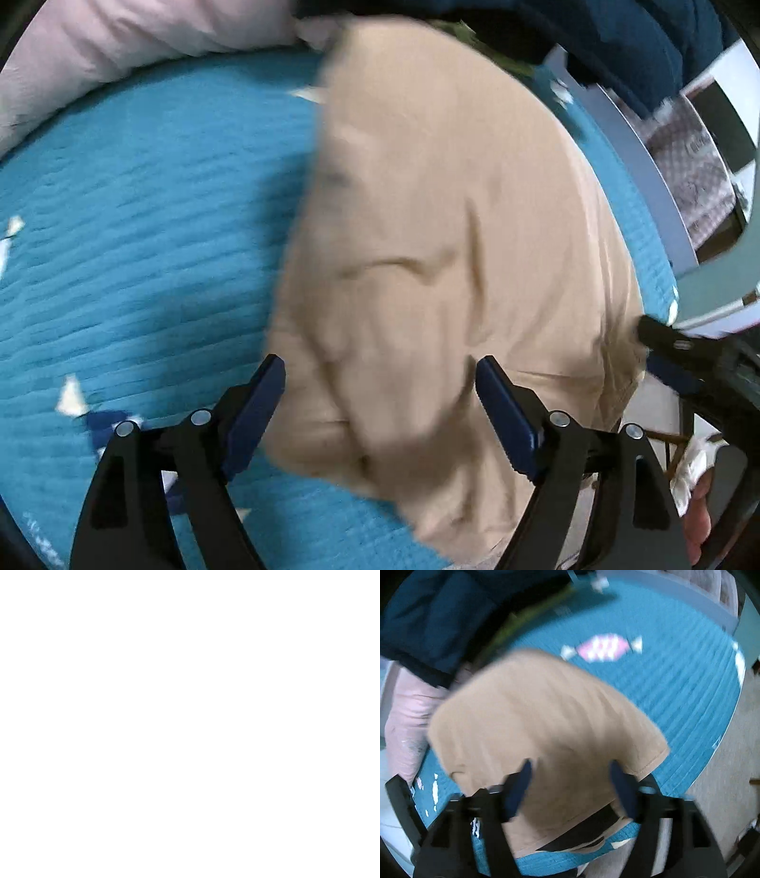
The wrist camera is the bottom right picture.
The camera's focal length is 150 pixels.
Tell me how far into the scene pixel (538, 711) sits, measured from the camera. about 14.3cm
From this vantage point, how far off is pixel (483, 764)? about 14.9cm
What's the distance to pixel (658, 703) from the camera position? about 17.7cm
From where the camera stands, is pixel (610, 751) or pixel (683, 709) closer? pixel (610, 751)
